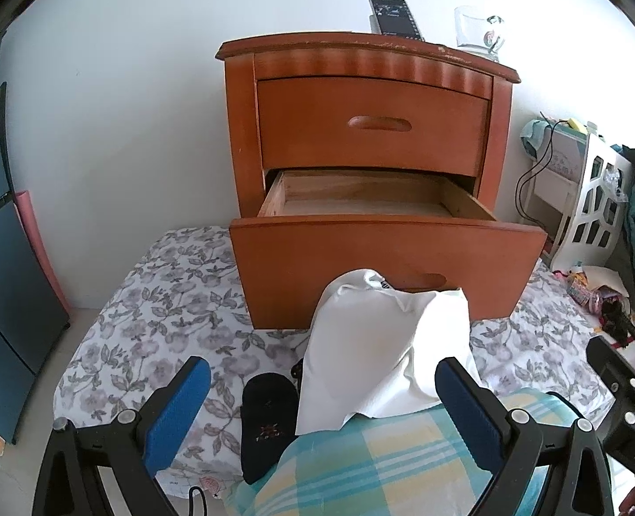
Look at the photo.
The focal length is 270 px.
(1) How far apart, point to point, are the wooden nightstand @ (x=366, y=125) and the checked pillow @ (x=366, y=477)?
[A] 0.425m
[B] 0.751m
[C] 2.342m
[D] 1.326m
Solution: A
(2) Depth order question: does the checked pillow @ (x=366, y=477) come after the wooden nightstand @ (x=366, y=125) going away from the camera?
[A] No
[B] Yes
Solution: A
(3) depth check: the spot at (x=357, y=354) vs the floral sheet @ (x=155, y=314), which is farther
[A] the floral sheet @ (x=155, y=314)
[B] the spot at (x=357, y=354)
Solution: A
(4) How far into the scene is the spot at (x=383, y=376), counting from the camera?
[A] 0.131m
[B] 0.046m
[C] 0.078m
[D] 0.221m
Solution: D
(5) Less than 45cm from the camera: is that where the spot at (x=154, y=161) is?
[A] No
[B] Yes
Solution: A
